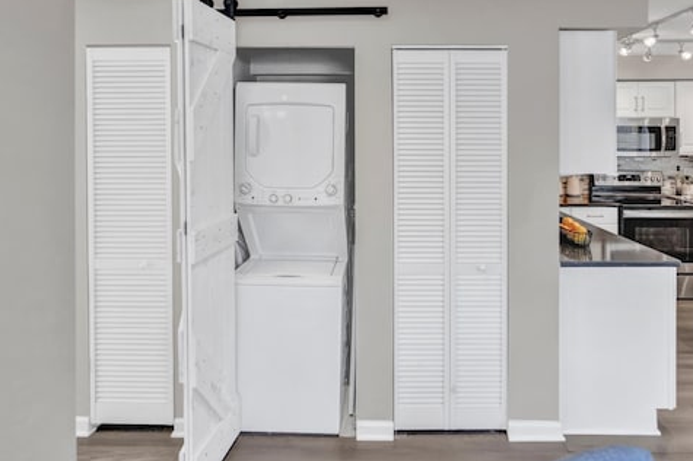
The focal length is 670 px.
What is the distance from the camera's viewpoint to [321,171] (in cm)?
377

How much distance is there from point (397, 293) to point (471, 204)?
0.63 meters

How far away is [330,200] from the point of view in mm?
3782

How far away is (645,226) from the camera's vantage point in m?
6.78

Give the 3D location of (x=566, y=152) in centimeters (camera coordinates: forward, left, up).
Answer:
(372, -121, 43)

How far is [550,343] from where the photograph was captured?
3.66 metres

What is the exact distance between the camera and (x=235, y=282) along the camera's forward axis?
3.61 meters

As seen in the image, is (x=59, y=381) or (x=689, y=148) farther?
(x=689, y=148)

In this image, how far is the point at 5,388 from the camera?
133 cm

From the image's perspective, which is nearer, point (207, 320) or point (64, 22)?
point (64, 22)

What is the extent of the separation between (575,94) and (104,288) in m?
2.80

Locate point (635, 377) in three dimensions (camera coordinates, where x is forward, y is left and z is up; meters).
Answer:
(3.71, -1.56, -0.79)

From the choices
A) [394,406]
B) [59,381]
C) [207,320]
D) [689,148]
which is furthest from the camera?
[689,148]

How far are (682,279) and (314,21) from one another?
201 inches

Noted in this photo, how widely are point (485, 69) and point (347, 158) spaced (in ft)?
3.55

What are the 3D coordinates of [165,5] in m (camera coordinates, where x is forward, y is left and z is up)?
(3.54, 0.98, 1.22)

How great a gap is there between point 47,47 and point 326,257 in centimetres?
280

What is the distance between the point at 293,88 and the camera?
3744 millimetres

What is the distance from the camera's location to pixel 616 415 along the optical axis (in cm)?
373

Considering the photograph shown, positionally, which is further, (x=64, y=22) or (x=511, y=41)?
(x=511, y=41)

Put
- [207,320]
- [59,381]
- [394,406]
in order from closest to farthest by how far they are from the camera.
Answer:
[59,381], [207,320], [394,406]

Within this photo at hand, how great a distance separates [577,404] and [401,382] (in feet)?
3.16

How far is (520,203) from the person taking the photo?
3.63m
